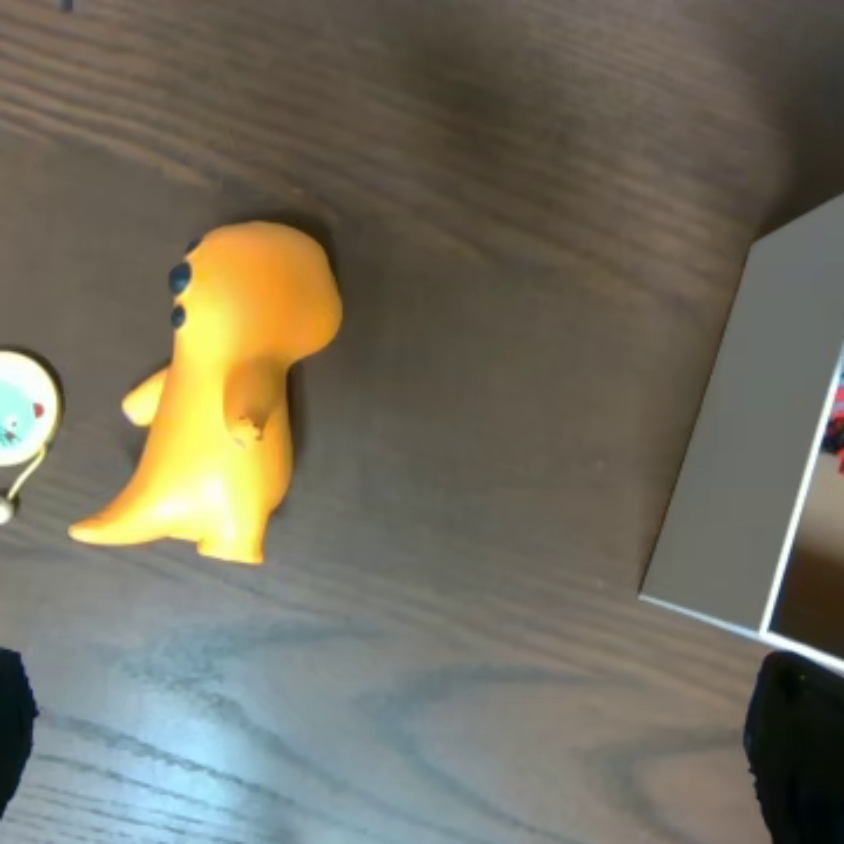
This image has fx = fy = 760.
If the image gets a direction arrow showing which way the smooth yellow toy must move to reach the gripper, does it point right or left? right
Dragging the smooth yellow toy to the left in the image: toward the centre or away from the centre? away from the centre
